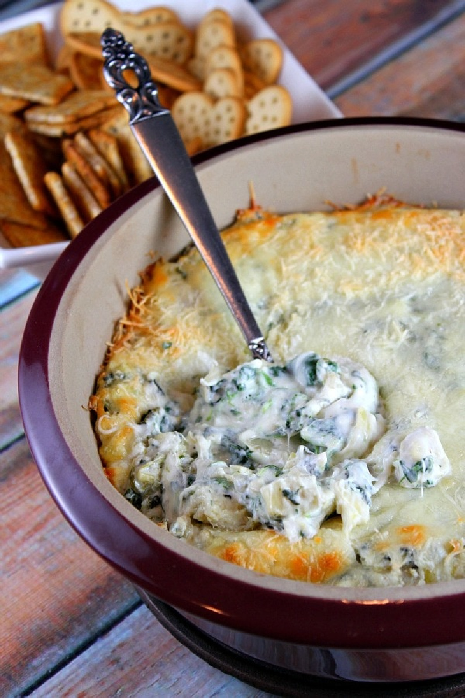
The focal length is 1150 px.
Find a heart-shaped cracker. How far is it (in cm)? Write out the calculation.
Position in the image: (208, 118)
Edges: (171, 113), (244, 121)
Apparent size = sqrt((244 - 171)^2 + (121 - 113)^2) = 73 px
Physical size ≈ 3.5 cm
Distance = focal length * physical size / apparent size = 1150 * 3.5 / 73 = 55.1 cm
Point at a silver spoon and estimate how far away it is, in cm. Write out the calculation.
Position in the image: (175, 175)
Edges: (106, 30), (268, 359)
Apparent size = sqrt((268 - 106)^2 + (359 - 30)^2) = 367 px
Physical size ≈ 14.2 cm
Distance = focal length * physical size / apparent size = 1150 * 14.2 / 367 = 44.5 cm
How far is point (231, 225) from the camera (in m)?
0.472
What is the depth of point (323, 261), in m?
0.447
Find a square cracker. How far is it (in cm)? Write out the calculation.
Position in the image: (74, 125)
Edges: (29, 130), (125, 112)
Apparent size = sqrt((125 - 29)^2 + (130 - 112)^2) = 98 px
Physical size ≈ 4.5 cm
Distance = focal length * physical size / apparent size = 1150 * 4.5 / 98 = 52.8 cm
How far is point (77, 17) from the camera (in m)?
0.568
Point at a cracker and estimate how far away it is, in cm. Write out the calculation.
Position in the image: (143, 41)
Edges: (66, 41), (193, 41)
Apparent size = 193 - 66 = 127 px
Physical size ≈ 6.4 cm
Distance = focal length * physical size / apparent size = 1150 * 6.4 / 127 = 58.0 cm
